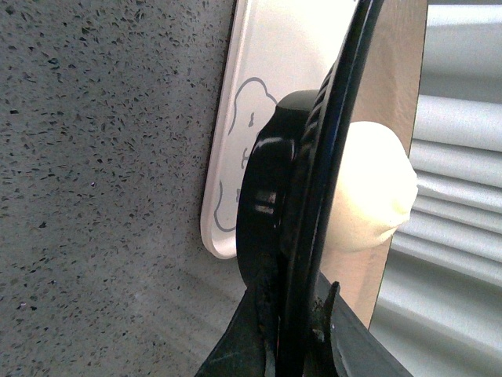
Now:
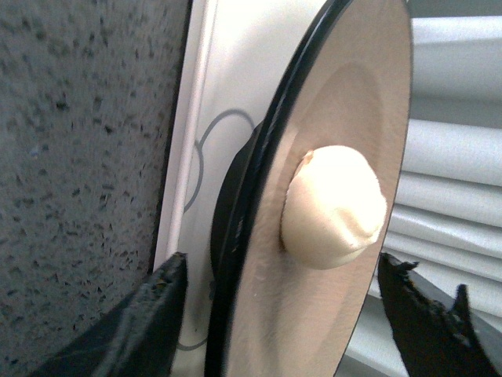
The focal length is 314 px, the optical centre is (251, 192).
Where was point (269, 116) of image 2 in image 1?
moved
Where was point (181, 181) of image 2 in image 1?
[227, 116]
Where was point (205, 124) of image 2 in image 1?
[239, 85]
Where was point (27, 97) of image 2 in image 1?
[164, 67]
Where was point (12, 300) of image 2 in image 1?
[152, 167]
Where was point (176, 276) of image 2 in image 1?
on the gripper
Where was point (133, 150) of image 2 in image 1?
[202, 97]
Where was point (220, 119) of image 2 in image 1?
[246, 82]
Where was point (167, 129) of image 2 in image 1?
[218, 87]
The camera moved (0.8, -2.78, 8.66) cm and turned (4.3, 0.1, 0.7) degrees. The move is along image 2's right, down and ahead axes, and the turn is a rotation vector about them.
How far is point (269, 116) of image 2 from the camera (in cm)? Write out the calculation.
Same point in image 1: it moved, so can't triangulate
Estimated depth ≈ 7.2 cm
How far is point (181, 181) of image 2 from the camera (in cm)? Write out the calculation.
Same point in image 1: (227, 116)
Lens distortion: small
Corrected for the turn = (227, 116) rotated by (-4.3, -0.1, -0.7) degrees = (226, 141)
Shift in x = 226 − 181 = 45 px
Pixels from centre = 226 − 251 = -25 px
Depth = (focal length × move right − pixels from centre × move ahead) / shift = (314 × 0.8 − (-25) × 8.66) / 45 = (251.2 − (-216.5)) / 45 = 467.7 / 45 = 10.4 cm
